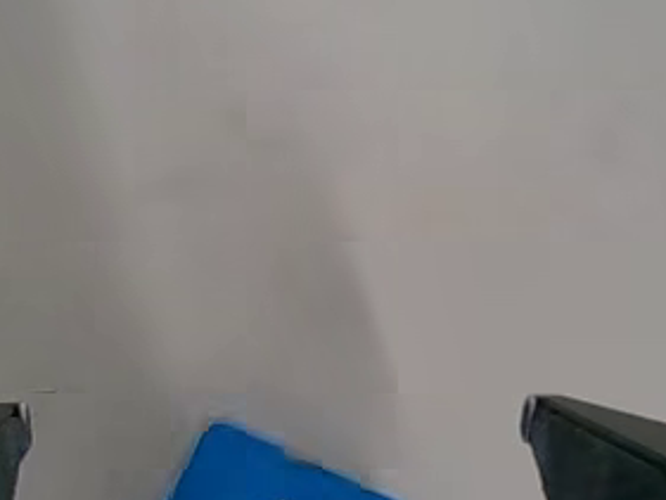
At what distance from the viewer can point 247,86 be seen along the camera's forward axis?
0.165 metres

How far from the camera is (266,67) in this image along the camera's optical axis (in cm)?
16.7

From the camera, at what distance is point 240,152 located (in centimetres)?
16.0

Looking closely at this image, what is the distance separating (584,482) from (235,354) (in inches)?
2.57

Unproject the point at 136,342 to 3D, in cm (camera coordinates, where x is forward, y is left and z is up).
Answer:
(14.1, 3.0, -1.4)

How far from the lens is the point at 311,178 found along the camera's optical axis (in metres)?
0.159

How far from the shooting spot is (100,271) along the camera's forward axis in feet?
0.480

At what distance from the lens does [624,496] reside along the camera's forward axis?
82mm

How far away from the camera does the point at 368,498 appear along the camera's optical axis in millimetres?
123

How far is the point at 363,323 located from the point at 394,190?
25 mm

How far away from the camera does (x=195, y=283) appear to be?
14.8 centimetres

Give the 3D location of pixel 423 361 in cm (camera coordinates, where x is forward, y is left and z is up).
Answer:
(14.6, -1.4, -1.7)

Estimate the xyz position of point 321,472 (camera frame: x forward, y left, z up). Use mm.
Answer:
(126, 2, -30)

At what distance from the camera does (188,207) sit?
0.154m
